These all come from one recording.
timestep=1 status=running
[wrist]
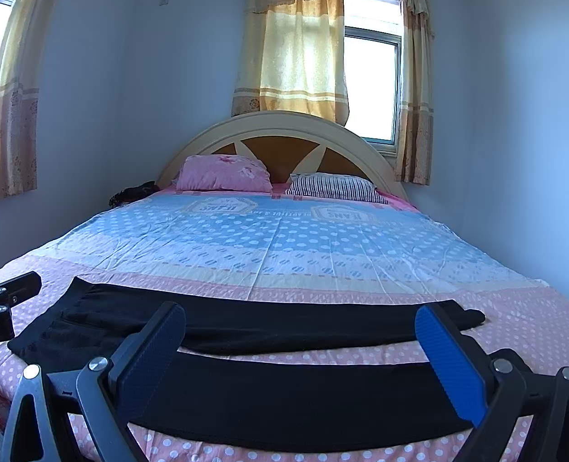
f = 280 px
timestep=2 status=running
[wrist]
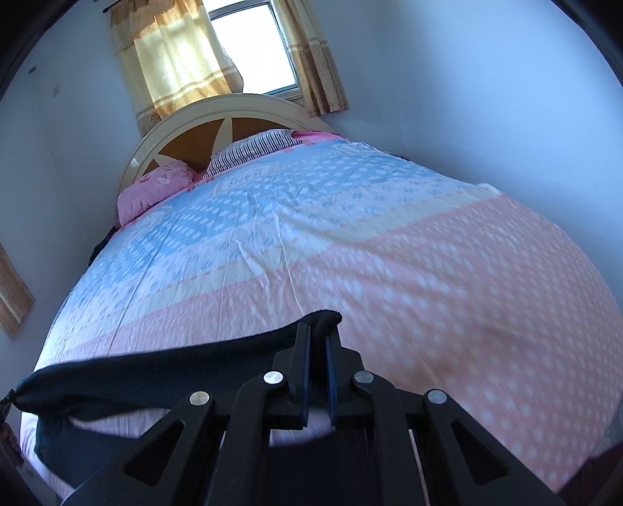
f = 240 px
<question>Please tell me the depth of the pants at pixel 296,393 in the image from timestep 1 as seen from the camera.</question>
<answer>30 centimeters</answer>
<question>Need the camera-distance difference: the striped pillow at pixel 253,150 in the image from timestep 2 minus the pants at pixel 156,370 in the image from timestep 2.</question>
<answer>112 centimeters</answer>
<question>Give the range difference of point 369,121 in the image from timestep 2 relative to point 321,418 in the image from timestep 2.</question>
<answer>144 centimeters</answer>
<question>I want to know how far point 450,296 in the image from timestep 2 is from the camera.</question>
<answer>22 centimeters</answer>
